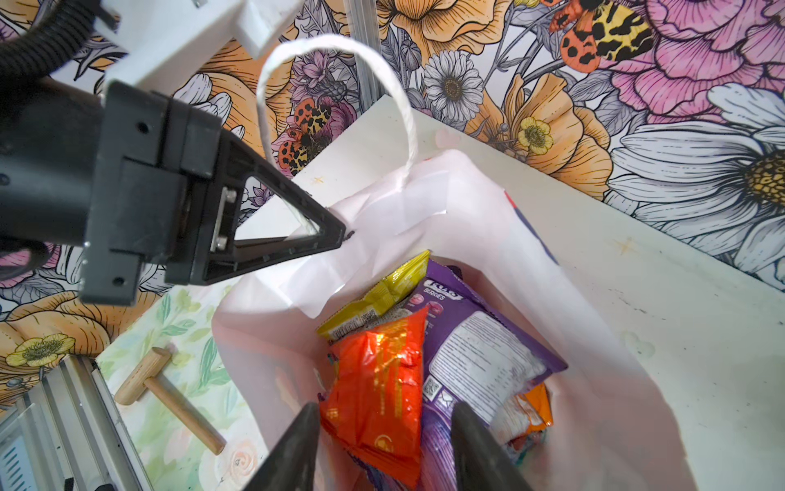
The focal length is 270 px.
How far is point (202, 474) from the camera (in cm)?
35.1
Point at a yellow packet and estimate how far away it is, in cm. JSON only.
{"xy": [391, 290], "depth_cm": 26.8}
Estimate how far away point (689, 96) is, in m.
0.300
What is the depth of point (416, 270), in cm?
27.0
